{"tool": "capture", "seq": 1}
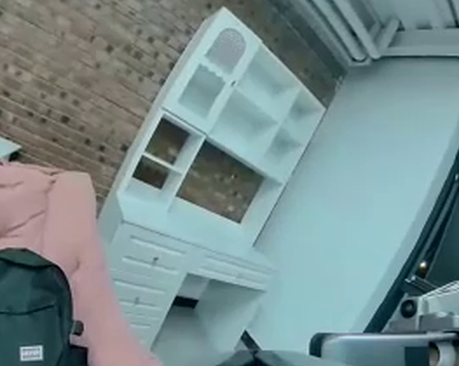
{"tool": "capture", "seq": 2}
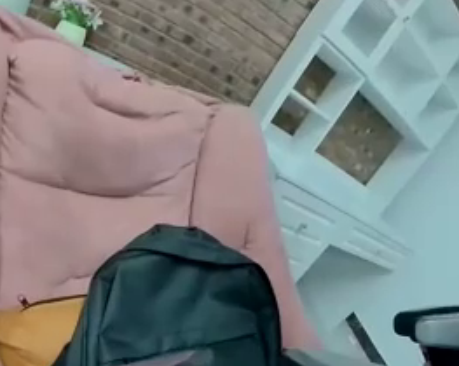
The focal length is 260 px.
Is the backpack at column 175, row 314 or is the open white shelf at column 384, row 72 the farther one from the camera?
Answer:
The open white shelf.
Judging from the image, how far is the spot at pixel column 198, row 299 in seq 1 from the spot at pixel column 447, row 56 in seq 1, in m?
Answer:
2.76 metres.
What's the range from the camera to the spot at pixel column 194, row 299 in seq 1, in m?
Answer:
2.02 metres.
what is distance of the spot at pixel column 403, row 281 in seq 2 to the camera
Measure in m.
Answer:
1.36 metres.
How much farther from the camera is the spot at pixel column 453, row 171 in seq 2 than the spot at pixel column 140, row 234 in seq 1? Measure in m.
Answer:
0.25 metres.
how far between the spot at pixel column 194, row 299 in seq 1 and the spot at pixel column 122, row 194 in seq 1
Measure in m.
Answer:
1.14 metres.
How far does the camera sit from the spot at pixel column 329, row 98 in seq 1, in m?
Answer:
2.28 metres.
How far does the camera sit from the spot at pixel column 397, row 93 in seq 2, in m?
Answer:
1.21 metres.
